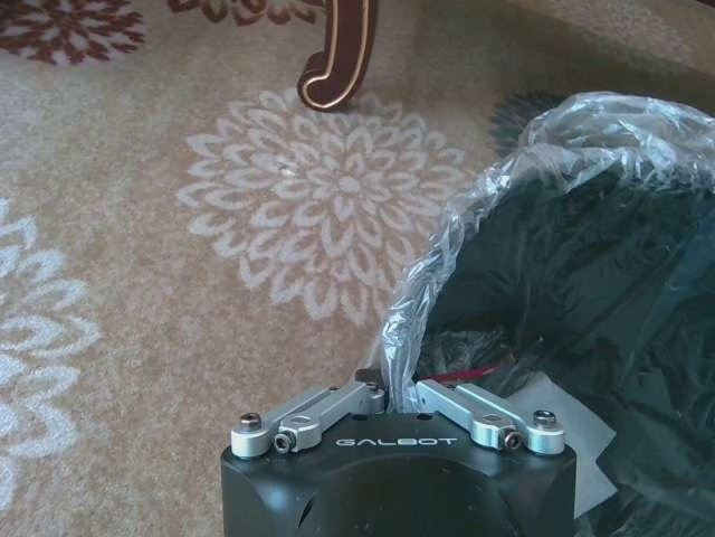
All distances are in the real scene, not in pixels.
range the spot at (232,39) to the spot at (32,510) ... 0.706m
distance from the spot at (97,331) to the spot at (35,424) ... 0.095m
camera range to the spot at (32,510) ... 0.355m
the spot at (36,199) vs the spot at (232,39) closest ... the spot at (36,199)
